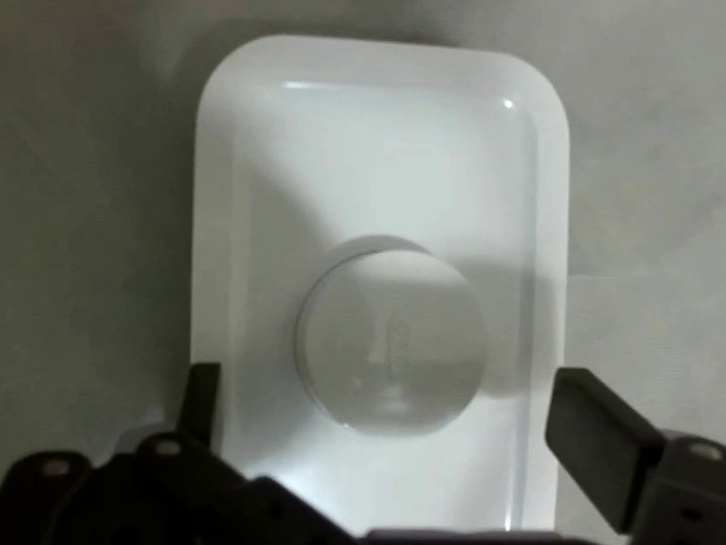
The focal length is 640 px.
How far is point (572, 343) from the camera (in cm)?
22.0
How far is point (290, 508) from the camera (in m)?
0.092
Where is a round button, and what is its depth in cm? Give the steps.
Location: (390, 331)
Opposite edges: (295, 342), (485, 342)
Span in pixels = 485 - 295 = 190 px
Actual span: about 5.0 cm
Distance = focal length * actual span / span in pixels = 640 * 5.0 / 190 = 16.8 cm
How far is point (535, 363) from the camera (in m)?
0.184
